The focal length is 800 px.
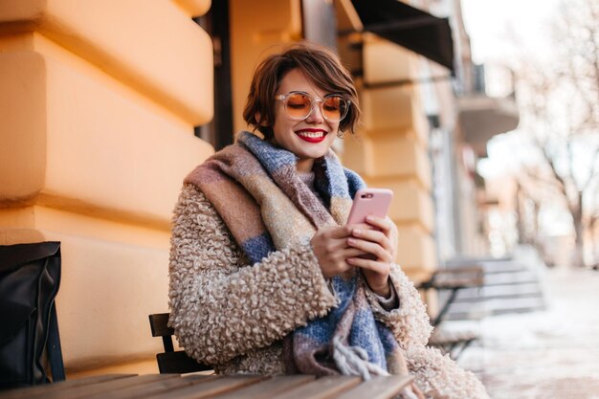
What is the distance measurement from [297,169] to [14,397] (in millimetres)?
1046

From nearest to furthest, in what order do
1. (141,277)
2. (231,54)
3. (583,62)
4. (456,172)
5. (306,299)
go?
(306,299) < (141,277) < (231,54) < (583,62) < (456,172)

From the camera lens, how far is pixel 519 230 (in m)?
32.8

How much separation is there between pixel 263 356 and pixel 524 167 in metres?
25.3

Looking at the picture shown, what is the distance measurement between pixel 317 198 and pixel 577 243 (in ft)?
91.2

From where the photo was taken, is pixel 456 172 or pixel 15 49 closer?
pixel 15 49

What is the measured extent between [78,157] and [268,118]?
0.53 meters

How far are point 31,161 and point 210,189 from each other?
454 millimetres

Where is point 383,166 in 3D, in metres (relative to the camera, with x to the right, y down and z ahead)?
(0.83, -0.32, 7.89)

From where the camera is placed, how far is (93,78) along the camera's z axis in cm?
237

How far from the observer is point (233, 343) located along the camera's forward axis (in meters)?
1.83

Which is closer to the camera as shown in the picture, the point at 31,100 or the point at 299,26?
the point at 31,100

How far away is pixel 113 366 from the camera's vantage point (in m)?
2.38

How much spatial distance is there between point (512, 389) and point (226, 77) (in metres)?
2.62

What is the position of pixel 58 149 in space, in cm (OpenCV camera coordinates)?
(-62, -13, 205)

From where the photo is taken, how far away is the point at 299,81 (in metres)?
2.17

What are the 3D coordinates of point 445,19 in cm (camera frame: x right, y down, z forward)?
(120, -148, 656)

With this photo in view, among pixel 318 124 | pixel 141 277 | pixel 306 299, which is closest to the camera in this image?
pixel 306 299

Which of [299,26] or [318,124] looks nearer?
[318,124]

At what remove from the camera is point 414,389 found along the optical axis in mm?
1771

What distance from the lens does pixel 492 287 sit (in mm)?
12273

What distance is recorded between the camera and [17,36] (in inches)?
82.3

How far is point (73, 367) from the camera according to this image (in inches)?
82.4
